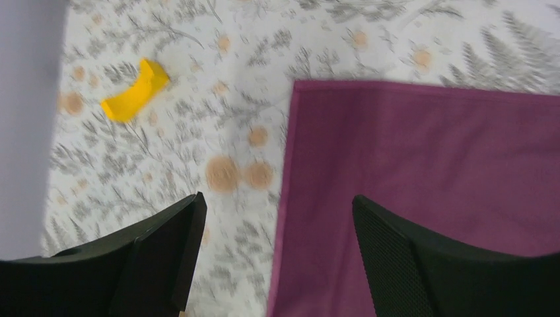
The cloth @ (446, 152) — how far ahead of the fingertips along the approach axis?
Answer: 79 millimetres.
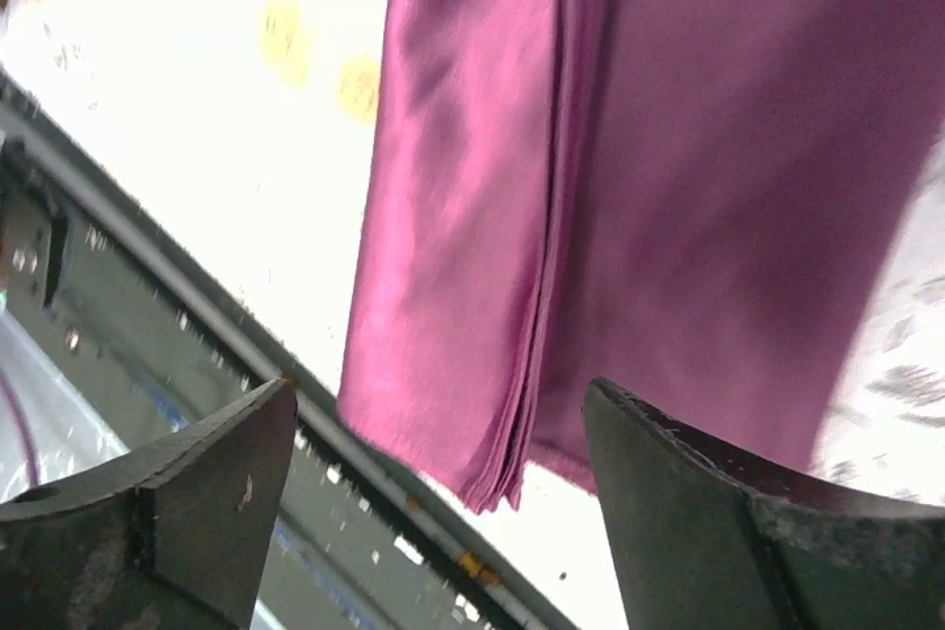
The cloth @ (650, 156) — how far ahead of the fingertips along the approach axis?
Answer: 58 millimetres.
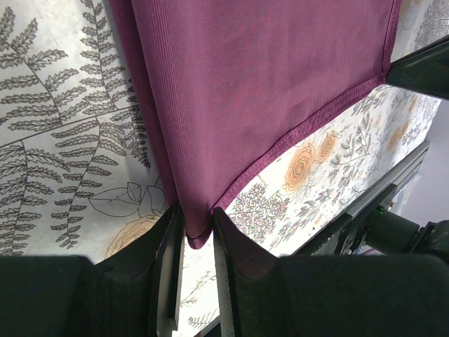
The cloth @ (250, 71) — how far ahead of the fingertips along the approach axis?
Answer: 53 millimetres.
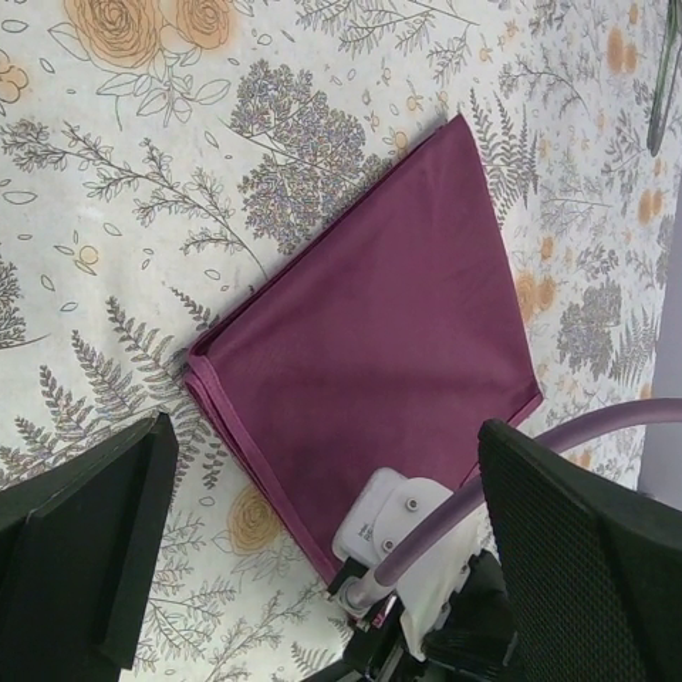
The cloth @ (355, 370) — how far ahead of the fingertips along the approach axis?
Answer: 137 millimetres.
